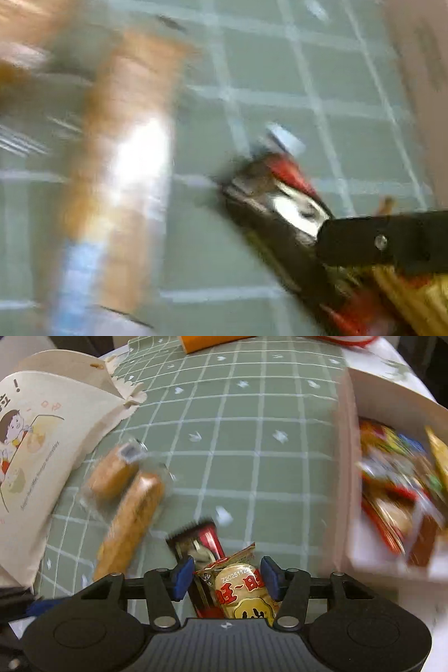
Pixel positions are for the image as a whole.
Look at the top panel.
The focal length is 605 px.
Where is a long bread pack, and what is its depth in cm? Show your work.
Location: (114, 195)
Edge pixels: (58, 215), (164, 227)
Apparent size = sqrt((164 - 58)^2 + (227 - 215)^2) = 107 px
Physical size ≈ 3.6 cm
Distance = focal length * physical size / apparent size = 605 * 3.6 / 107 = 20.4 cm
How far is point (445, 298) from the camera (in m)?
0.23
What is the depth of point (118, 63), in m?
0.22
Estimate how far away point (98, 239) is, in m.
0.18
